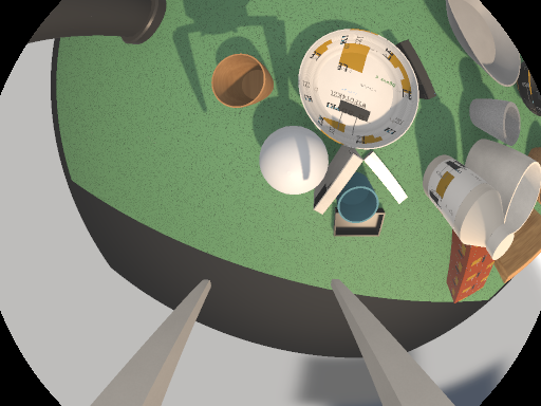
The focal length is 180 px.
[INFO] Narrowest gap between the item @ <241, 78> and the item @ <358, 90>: 2.4 centimetres
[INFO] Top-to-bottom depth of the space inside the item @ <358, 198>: 3.5 centimetres
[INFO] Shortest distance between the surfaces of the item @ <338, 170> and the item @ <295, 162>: 0.6 centimetres
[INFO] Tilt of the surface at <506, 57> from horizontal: 54 deg
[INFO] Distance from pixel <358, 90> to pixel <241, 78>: 12.0 centimetres
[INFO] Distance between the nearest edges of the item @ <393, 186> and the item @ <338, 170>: 1.8 centimetres
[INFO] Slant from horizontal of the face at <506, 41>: 55 deg
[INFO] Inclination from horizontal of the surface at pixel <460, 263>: 90 deg
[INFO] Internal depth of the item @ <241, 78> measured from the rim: 5.3 centimetres
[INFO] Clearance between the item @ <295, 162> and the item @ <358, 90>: 0.6 centimetres
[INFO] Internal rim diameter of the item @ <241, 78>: 4.4 centimetres
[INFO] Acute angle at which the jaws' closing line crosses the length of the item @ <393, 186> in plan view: 37 deg
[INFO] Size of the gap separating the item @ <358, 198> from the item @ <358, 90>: 3.6 centimetres
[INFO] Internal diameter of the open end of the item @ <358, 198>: 4.1 centimetres
